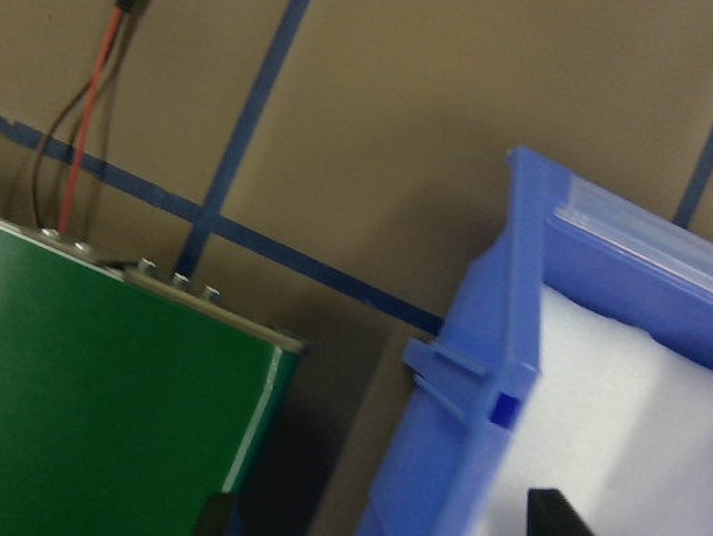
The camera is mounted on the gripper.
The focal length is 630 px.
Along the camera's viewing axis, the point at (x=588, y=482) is 32.5 centimetres out.
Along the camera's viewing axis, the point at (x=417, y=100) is 34.0 centimetres out.
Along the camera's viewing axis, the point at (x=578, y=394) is 32.4 centimetres out.
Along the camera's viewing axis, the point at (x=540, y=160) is 29.7 centimetres out.
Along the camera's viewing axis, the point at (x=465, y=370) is 23.7 centimetres out.
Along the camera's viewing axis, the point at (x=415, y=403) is 32.0 centimetres out.
